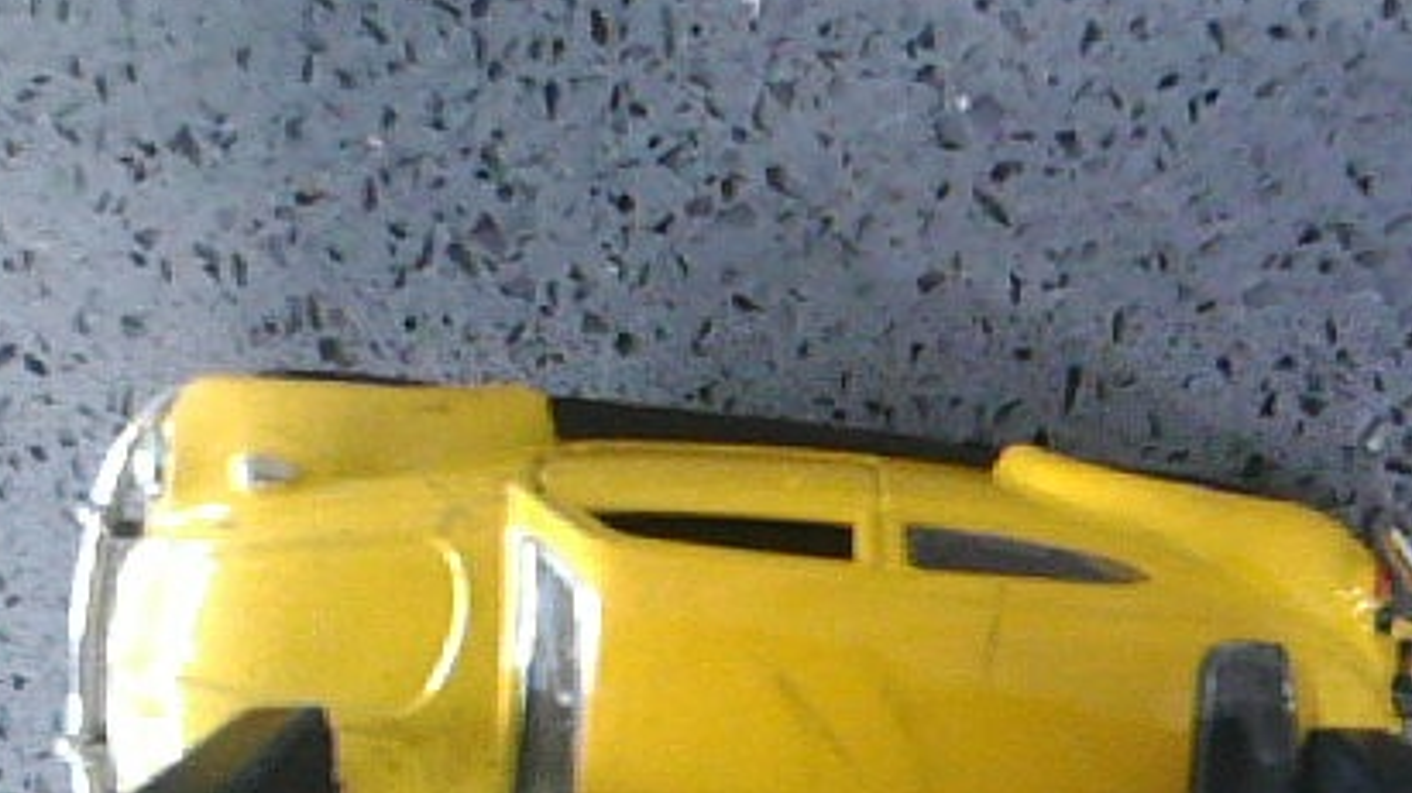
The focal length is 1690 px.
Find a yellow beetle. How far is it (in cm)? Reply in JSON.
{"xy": [809, 736], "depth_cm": 11.6}
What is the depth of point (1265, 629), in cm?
12.2
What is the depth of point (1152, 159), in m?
0.15
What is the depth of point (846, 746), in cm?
11.6
